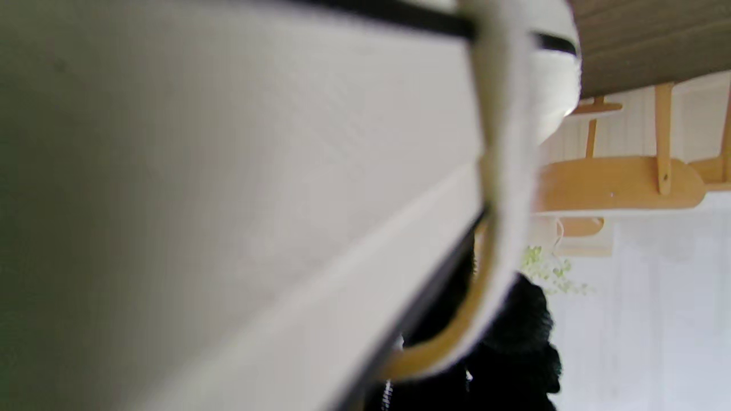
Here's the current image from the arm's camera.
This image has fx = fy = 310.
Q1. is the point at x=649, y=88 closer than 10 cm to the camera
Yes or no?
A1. no

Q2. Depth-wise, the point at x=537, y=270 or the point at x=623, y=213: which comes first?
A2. the point at x=623, y=213

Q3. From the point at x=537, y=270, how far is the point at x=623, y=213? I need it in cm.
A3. ~9.6 cm

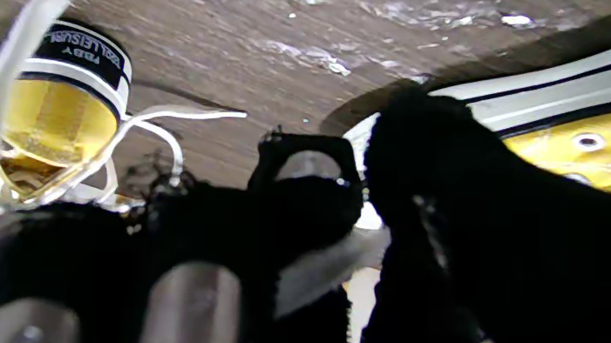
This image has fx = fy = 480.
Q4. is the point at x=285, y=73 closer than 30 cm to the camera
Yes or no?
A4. yes

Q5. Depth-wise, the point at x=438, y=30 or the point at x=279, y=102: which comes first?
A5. the point at x=438, y=30

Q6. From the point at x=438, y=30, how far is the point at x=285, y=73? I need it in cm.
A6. ~6.4 cm

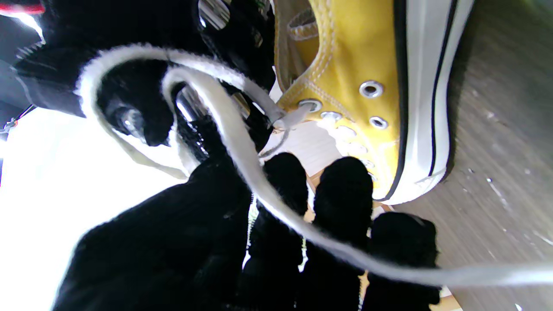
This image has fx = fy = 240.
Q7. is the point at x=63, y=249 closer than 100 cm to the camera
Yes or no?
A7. yes

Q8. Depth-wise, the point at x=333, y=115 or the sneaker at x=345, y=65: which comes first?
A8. the sneaker at x=345, y=65

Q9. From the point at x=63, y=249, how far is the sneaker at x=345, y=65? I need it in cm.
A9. ~79.7 cm

